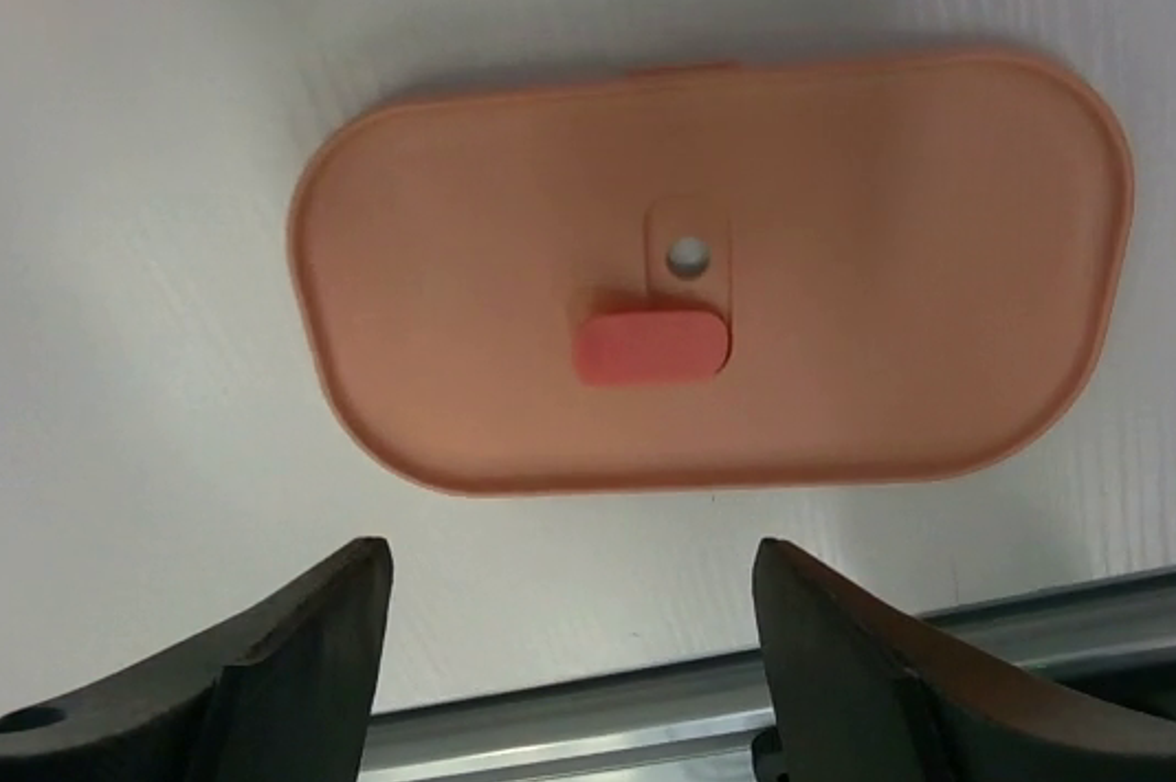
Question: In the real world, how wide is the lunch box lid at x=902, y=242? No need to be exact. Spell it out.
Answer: ten centimetres

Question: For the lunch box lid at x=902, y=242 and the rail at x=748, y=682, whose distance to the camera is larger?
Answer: the rail

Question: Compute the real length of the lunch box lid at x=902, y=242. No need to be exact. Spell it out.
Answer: nineteen centimetres

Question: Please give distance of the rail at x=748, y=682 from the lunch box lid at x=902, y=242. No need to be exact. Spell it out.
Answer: fifteen centimetres

